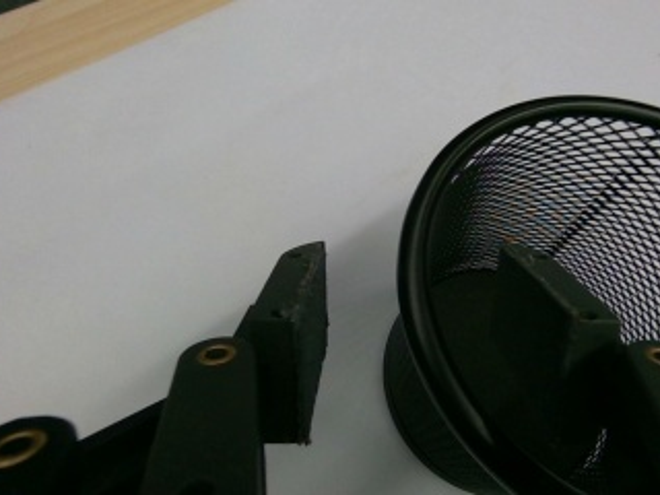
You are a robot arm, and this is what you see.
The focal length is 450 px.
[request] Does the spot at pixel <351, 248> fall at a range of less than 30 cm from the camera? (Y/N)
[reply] Y
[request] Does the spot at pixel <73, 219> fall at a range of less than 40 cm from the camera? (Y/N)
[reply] Y
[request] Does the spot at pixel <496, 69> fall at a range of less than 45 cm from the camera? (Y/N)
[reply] Y
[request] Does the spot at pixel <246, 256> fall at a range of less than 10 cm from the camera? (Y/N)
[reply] N
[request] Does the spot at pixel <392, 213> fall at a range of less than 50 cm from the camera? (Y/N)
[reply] Y
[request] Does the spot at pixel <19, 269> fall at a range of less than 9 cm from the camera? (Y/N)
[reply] N
